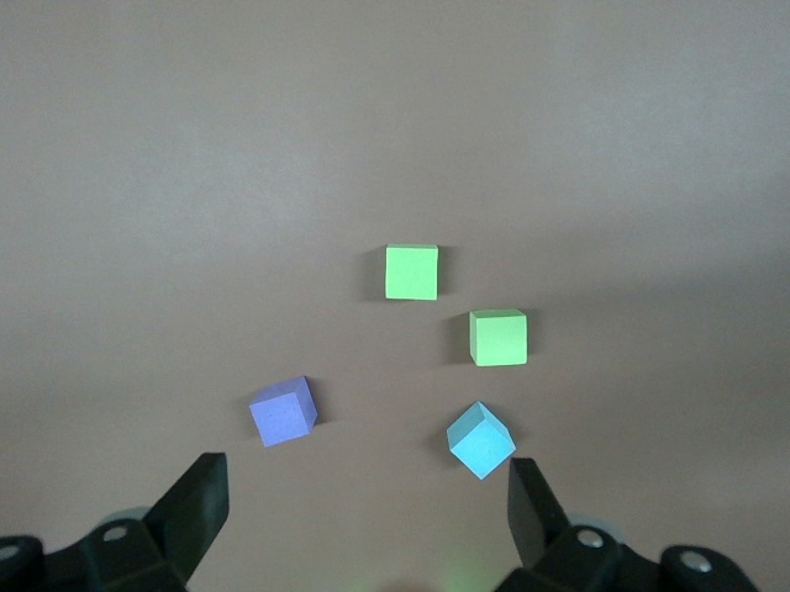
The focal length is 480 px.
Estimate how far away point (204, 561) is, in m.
0.698
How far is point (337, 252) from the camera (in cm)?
61.6
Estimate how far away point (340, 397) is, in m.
0.651
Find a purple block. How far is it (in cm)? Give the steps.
Location: (284, 407)
Opposite edges: (255, 420), (313, 402)
Apparent span = sqrt((313 - 255)^2 + (420 - 402)^2) = 61 px
Real span ≈ 7.5 cm
Depth = focal length * real span / apparent span = 480 * 7.5 / 61 = 59.0 cm
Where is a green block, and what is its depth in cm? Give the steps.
Location: (498, 332)
Opposite edges: (470, 337), (526, 337)
Apparent span = 526 - 470 = 56 px
Real span ≈ 6.6 cm
Depth = focal length * real span / apparent span = 480 * 6.6 / 56 = 56.6 cm
